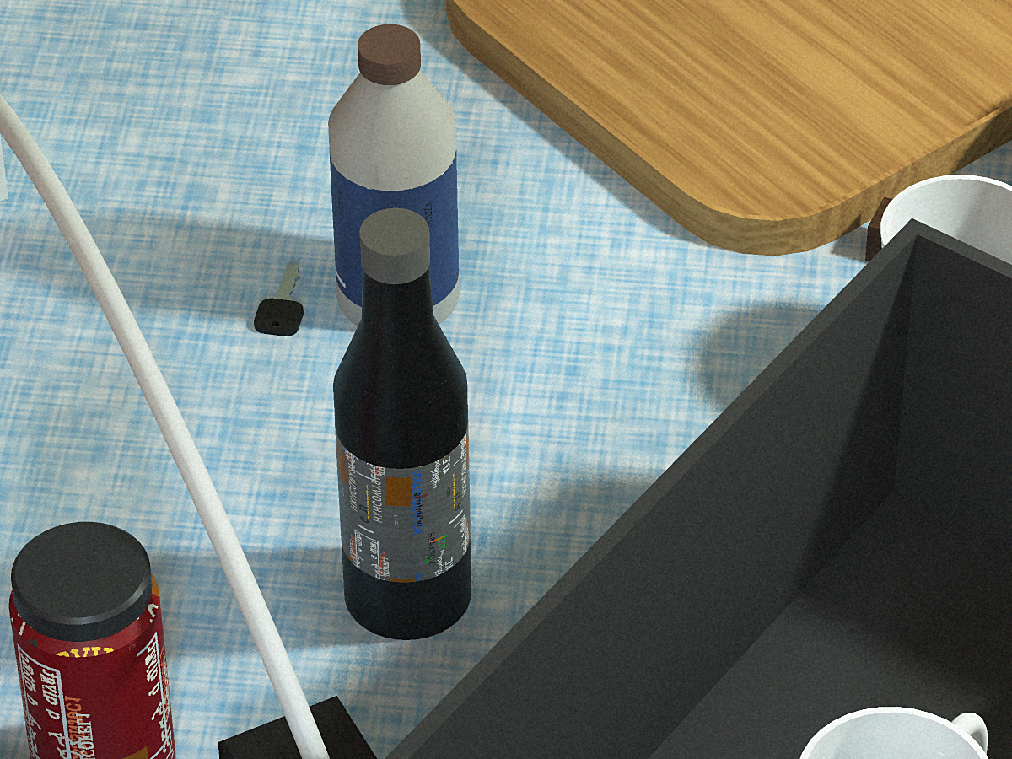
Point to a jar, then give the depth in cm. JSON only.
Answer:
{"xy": [90, 646], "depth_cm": 169.1}

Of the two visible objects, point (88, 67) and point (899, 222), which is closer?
point (899, 222)

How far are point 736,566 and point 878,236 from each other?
0.293m

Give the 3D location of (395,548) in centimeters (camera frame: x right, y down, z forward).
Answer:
(-5.0, 7.7, 180.4)

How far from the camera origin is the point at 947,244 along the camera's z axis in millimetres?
1786

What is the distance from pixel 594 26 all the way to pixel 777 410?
469 mm

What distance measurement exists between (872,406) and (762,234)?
8.18 inches

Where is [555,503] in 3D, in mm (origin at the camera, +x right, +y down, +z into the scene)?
(24, 60, 1909)

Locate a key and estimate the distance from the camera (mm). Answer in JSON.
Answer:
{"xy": [281, 308], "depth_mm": 2002}

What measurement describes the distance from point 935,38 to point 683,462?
1.741 ft

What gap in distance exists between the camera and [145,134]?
6.896 ft

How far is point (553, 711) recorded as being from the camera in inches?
66.08

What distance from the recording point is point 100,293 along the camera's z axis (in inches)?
69.15

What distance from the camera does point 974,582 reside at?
1.866 metres

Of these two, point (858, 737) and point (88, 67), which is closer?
point (858, 737)

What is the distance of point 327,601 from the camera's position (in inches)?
73.46

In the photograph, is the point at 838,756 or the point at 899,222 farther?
the point at 899,222

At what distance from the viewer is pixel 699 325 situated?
1.996m

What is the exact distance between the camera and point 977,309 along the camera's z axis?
70.73 inches
